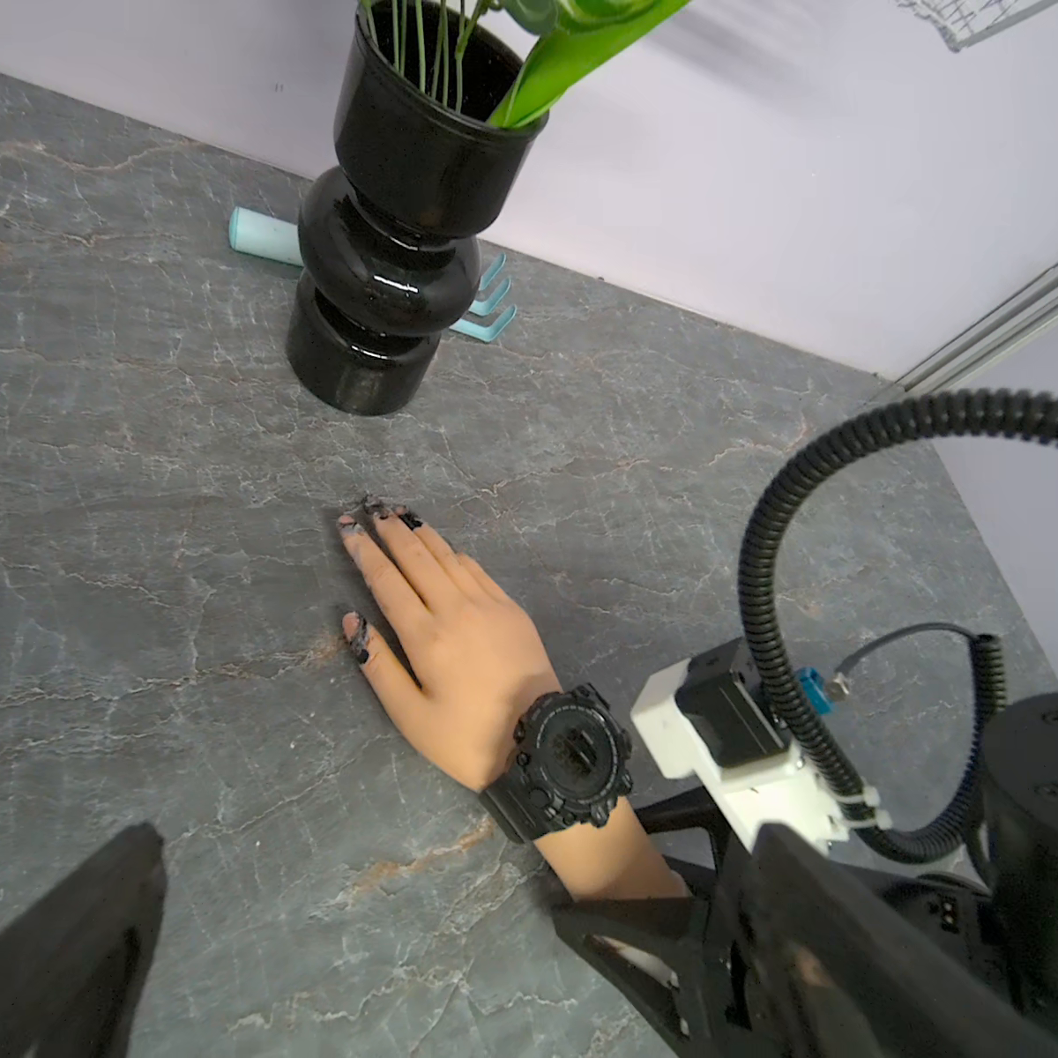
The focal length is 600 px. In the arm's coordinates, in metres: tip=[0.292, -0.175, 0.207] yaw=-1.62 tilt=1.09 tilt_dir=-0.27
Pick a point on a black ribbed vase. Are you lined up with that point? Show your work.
Black ribbed vase: at (396, 211)
Where the gripper would land, going straight down: (260, 904)
Gap right in the picture ≈ 0.001 m
Gap up in the picture ≈ 0.253 m
Picture right, in the arm's axes = (cos(yaw), sin(yaw)) = (cos(-1.62), sin(-1.62)) = (-0.049, -0.999)
Picture up, in the arm's axes = (-sin(yaw), cos(yaw)) = (0.999, -0.049)
Move = gap right × picture right + gap up × picture up = 0.001 × (-0.049, -0.999) + 0.253 × (0.999, -0.049) = (0.253, -0.013) m
Target = tip + move = (0.292, -0.175) + (0.253, -0.013) = (0.545, -0.188) m
Length of the move = √(0.253² + (-0.013)²) = 0.253 m
Lined up (within 0.02 m)? 0.253 ≥ 0.02, so no
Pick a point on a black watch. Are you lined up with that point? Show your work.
Black watch: at (561, 787)
Where the gripper would land, going straight down: (260, 904)
Gap right in the picture ≈ 0.106 m
Gap up in the picture ≈ 0.037 m
Picture right, in the arm's axes = (cos(yaw), sin(yaw)) = (cos(-1.62), sin(-1.62)) = (-0.049, -0.999)
Picture up, in the arm's axes = (-sin(yaw), cos(yaw)) = (0.999, -0.049)
Move = gap right × picture right + gap up × picture up = 0.106 × (-0.049, -0.999) + 0.037 × (0.999, -0.049) = (0.032, -0.108) m
Target = tip + move = (0.292, -0.175) + (0.032, -0.108) = (0.324, -0.283) m
Length of the move = √(0.032² + (-0.108)²) = 0.113 m
Lined up (within 0.02 m)? 0.113 ≥ 0.02, so no
